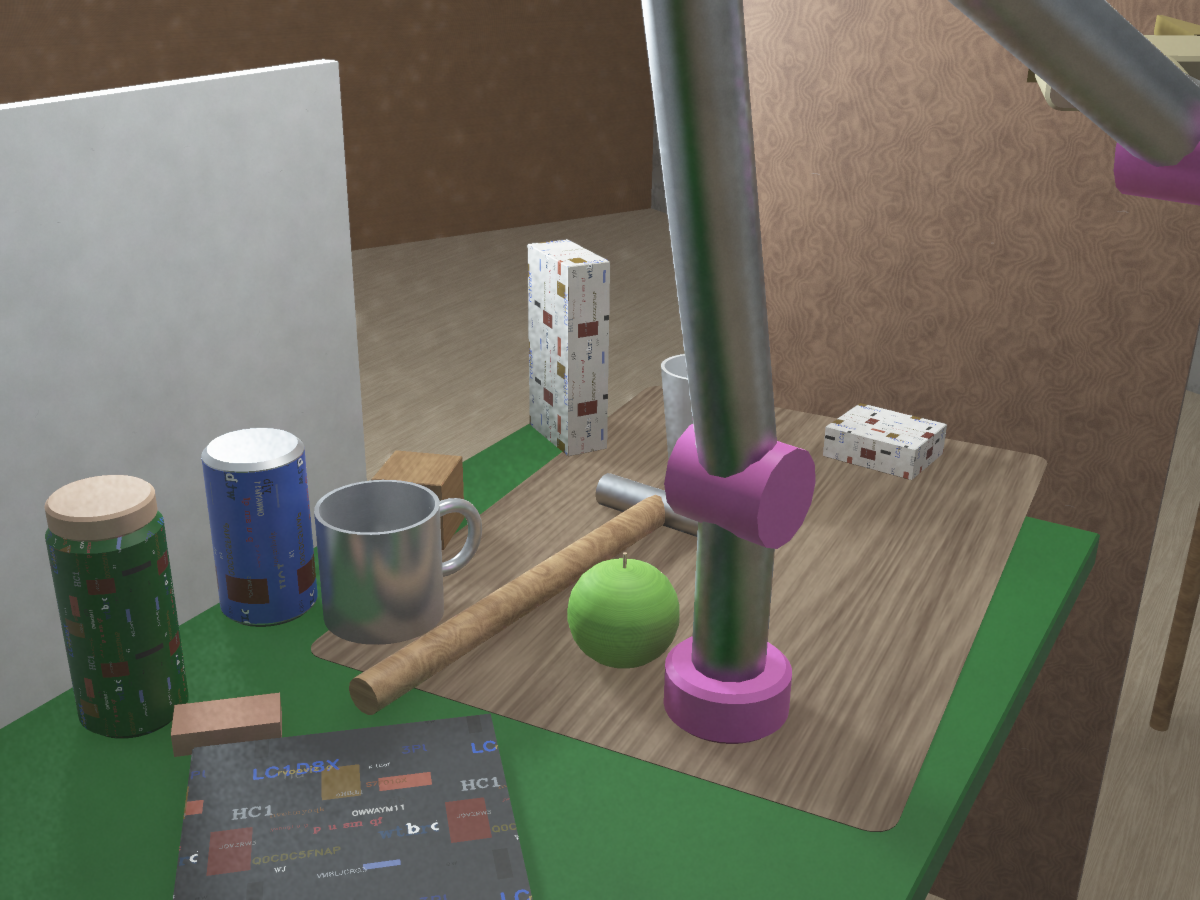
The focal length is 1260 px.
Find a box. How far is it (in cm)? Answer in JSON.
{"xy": [884, 441], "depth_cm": 108.6}
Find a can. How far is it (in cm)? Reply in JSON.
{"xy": [260, 526], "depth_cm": 82.2}
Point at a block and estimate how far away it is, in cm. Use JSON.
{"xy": [225, 722], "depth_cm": 73.3}
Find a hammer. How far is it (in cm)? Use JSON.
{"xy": [520, 593], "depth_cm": 85.5}
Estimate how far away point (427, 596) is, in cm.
84.2
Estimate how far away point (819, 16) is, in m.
1.335
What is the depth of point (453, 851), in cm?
63.9
